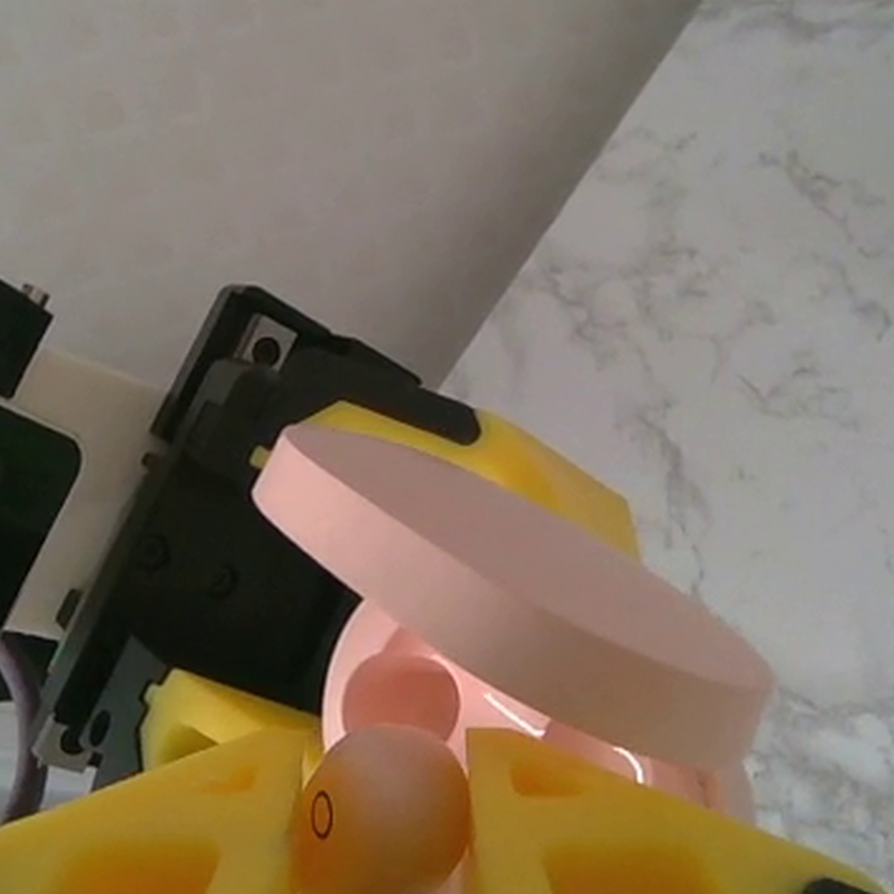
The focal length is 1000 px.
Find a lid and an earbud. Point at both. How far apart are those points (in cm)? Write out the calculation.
Lid: at (517, 590), depth ≈ 8.1 cm
Earbud: at (384, 822), depth ≈ 7.7 cm
Offset in the image plane ≈ 2.0 cm
Depth offset = 8.1 − 7.7 = 0.4 cm
Distance = √(offset in the image plane² + depth offset²) = √(2.0² + 0.4²) = 2.0 cm
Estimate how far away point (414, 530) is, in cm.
8.7
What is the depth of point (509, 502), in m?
0.111
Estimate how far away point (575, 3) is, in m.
0.730
